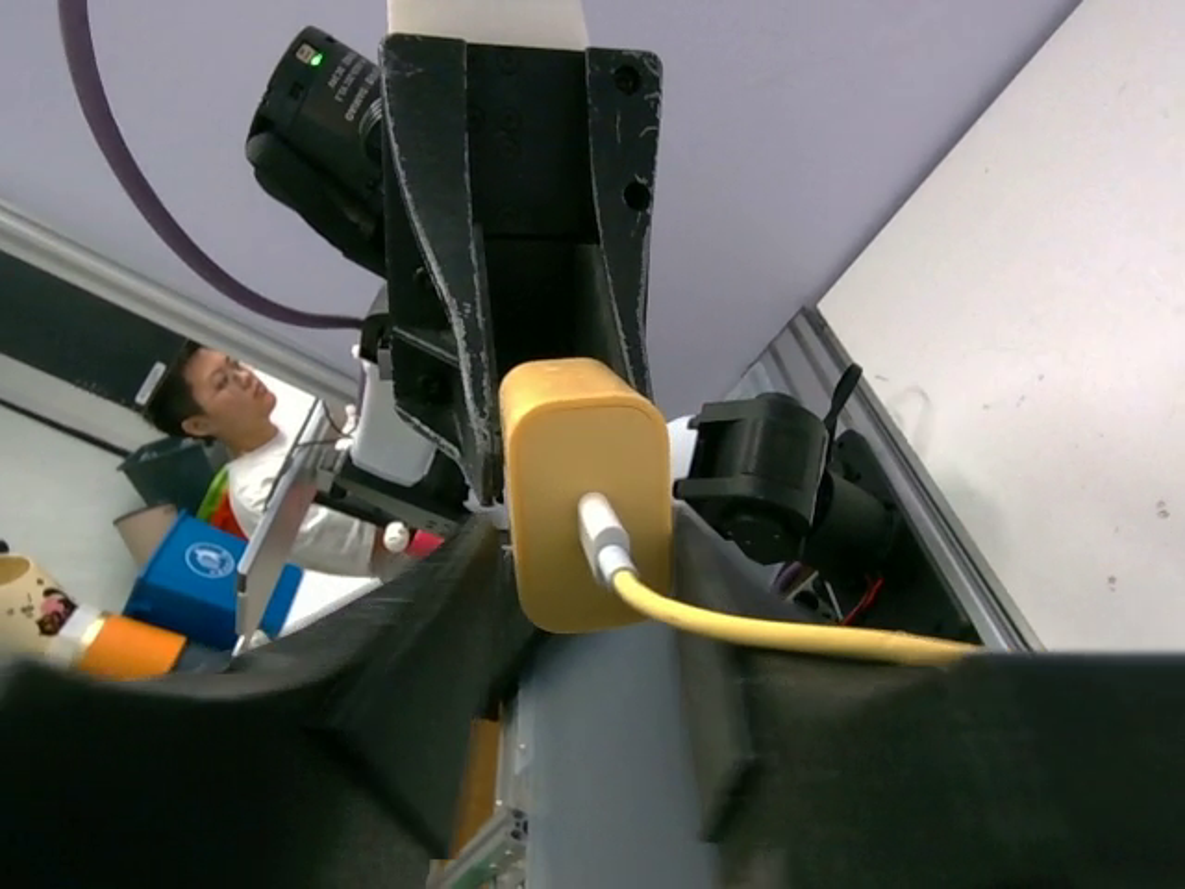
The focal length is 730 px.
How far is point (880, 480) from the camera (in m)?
0.507
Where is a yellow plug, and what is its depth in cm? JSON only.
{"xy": [582, 434], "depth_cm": 12.0}
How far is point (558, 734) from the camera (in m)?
0.760
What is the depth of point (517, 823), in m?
0.718
